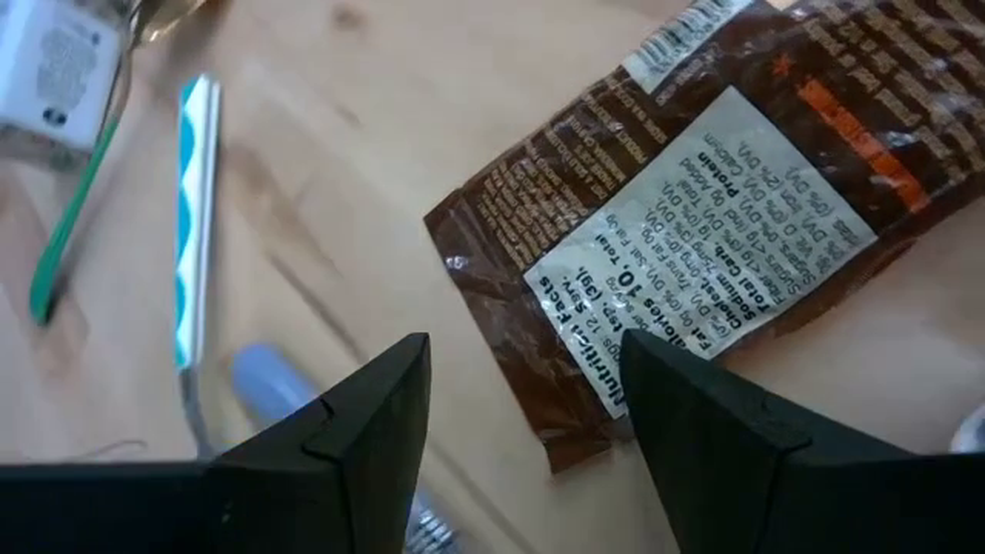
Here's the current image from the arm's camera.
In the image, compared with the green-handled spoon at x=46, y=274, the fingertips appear lower.
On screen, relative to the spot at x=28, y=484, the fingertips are higher.
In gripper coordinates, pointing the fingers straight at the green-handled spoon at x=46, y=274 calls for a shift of 22.0 centimeters to the left and 2.7 centimeters down.
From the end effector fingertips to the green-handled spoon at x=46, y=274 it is 25.3 centimeters.
